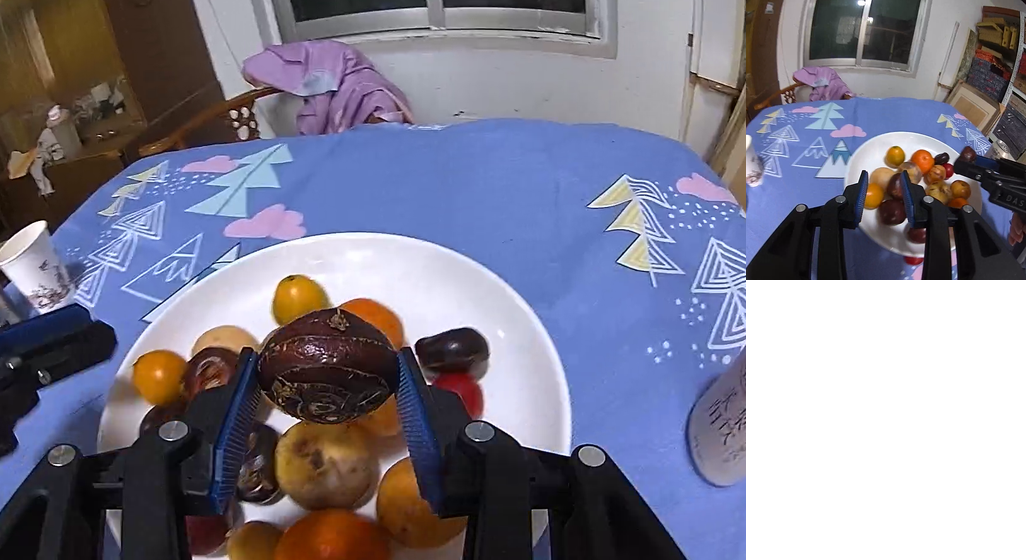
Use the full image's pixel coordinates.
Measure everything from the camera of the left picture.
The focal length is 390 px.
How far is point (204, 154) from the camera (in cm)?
53.7
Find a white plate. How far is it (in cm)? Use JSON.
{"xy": [452, 270], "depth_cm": 23.7}
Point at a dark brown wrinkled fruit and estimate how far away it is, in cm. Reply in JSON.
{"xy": [326, 373], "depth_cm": 10.4}
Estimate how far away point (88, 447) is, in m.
0.216
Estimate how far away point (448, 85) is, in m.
1.103
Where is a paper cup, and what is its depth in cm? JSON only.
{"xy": [34, 264], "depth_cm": 30.3}
